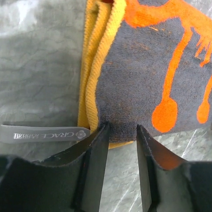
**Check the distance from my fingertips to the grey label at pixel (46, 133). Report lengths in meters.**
0.059

